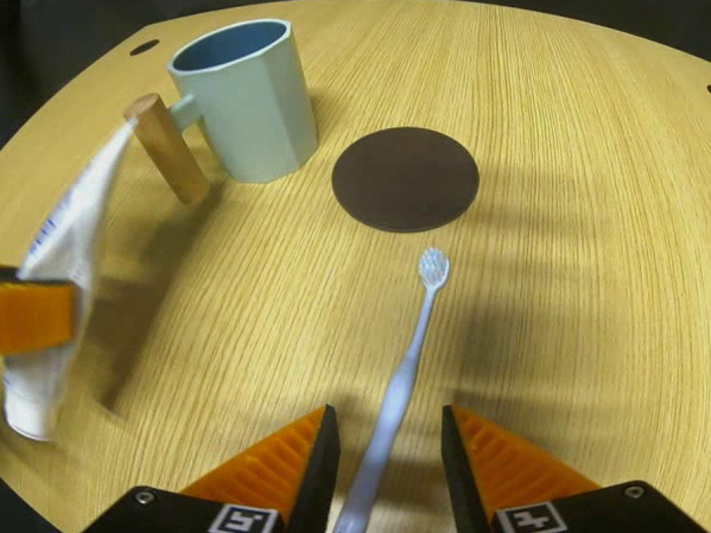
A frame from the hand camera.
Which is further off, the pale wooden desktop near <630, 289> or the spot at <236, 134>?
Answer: The spot at <236, 134>
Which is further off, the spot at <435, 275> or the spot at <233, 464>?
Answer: The spot at <435, 275>
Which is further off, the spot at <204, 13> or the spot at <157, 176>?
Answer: The spot at <204, 13>
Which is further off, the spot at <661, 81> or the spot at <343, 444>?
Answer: The spot at <661, 81>
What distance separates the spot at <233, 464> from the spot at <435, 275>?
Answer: 0.131 meters
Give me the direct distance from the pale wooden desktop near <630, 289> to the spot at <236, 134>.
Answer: 0.240 meters
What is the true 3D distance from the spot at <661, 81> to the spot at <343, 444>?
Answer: 0.461 meters
